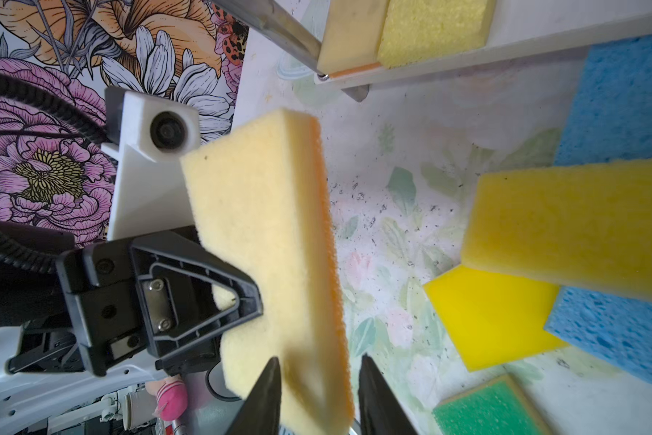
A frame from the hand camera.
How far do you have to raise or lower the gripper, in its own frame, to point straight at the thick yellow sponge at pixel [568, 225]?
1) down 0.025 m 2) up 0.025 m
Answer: 2) up 0.025 m
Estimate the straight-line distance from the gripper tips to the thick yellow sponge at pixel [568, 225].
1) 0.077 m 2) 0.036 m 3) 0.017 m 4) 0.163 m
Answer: 4) 0.163 m
